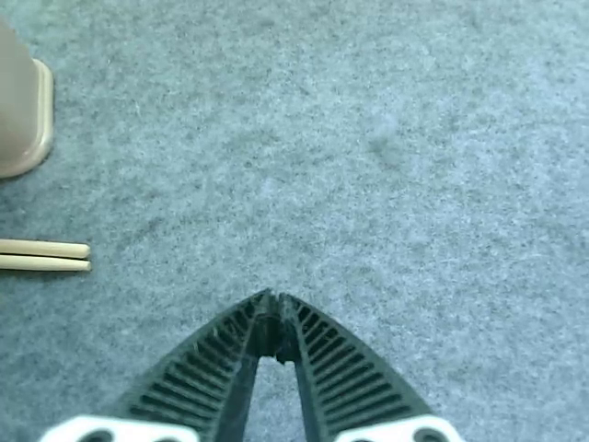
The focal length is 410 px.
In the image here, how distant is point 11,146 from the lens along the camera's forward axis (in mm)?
184

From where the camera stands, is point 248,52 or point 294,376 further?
point 248,52

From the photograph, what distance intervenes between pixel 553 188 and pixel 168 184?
0.18 m

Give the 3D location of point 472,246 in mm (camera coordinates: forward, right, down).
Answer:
(182, 73, 11)

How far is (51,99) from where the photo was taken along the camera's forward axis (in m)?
0.21

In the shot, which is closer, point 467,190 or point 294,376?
point 294,376

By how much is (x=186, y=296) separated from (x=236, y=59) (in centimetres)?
13.2

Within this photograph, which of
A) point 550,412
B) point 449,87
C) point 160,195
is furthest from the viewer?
point 449,87

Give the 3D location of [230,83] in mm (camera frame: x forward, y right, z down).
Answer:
(219, -39, -73)

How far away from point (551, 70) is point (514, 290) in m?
0.13

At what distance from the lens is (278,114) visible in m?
0.21

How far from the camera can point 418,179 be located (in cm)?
19.6

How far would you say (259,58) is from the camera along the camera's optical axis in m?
0.23

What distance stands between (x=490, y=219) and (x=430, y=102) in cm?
7.0

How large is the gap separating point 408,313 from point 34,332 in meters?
0.15

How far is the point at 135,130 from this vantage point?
205 mm

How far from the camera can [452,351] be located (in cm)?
16.3

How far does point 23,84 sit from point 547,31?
281 millimetres

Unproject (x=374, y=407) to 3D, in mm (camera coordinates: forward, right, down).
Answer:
(81, 13, 36)

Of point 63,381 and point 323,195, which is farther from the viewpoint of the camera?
point 323,195

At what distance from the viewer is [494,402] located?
0.15 meters

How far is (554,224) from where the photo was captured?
187 millimetres

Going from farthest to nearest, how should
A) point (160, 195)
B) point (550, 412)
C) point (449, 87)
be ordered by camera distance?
point (449, 87) → point (160, 195) → point (550, 412)
